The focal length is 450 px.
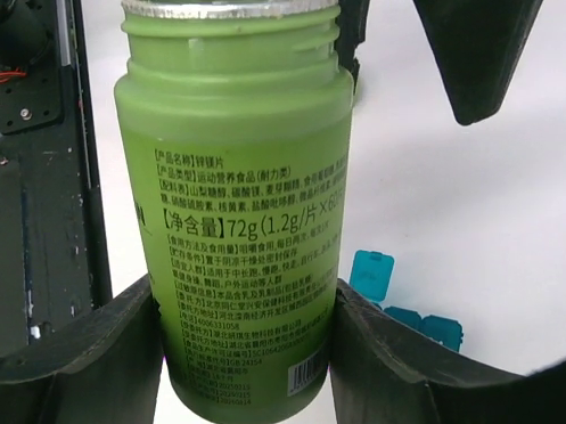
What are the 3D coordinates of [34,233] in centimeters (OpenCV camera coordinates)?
(-23.3, 2.0, 40.2)

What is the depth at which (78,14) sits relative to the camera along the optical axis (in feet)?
1.619

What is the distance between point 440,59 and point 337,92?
11.7 cm

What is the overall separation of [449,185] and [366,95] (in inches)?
4.41

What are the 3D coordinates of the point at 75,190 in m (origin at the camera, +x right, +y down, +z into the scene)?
(-0.198, -0.020, 0.414)

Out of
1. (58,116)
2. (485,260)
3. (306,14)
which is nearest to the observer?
(306,14)

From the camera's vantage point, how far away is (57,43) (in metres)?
0.468

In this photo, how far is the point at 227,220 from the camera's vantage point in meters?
0.086

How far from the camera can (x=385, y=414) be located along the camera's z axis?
0.079 metres

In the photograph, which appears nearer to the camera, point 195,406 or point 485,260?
point 195,406

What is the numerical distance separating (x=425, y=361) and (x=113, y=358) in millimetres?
60

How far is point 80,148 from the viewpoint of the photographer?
433mm

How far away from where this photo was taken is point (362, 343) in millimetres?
95

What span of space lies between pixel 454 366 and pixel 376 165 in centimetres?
33.2

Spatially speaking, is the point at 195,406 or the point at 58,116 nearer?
the point at 195,406

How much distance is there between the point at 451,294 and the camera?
0.355 meters

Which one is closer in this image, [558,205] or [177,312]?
[177,312]

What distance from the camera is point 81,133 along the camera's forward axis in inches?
17.32

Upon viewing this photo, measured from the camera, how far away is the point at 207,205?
0.278ft

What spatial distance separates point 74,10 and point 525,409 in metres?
0.575

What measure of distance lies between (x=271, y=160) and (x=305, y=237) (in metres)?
0.021

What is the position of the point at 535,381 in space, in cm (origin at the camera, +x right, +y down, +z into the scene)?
(2.3, 1.6, 4.2)

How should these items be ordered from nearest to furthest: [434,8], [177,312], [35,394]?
[35,394]
[177,312]
[434,8]
